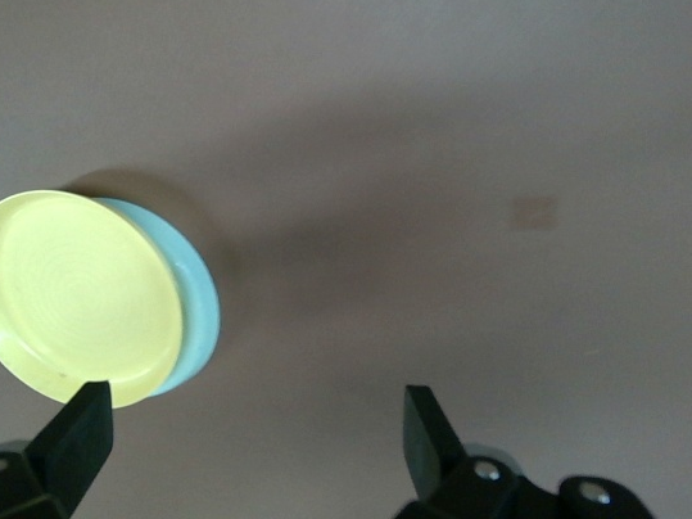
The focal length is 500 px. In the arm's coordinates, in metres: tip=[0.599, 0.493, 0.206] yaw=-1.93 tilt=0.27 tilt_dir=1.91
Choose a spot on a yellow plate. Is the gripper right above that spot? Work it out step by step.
Yellow plate: pixel (73, 299)
Going straight down, the gripper lands at: (335, 215)
Offset right in the image: about -0.208 m
Offset up in the image: about -0.075 m
Image right, in the arm's axes = (cos(yaw), sin(yaw)) = (cos(-1.93), sin(-1.93)) = (-0.352, -0.936)
Image up, in the arm's axes = (-sin(yaw), cos(yaw)) = (0.936, -0.352)
Move = offset right * image right + offset up * image up = -0.208 * (-0.352, -0.936) + (-0.075) * (0.936, -0.352) = (0.003, 0.221) m
Target = tip + move = (0.599, 0.493) + (0.003, 0.221) = (0.602, 0.714) m
Length of the move = sqrt(0.003^2 + 0.221^2) = 0.221 m
Lined up (within 0.02 m)? 0.221 >= 0.02, so no
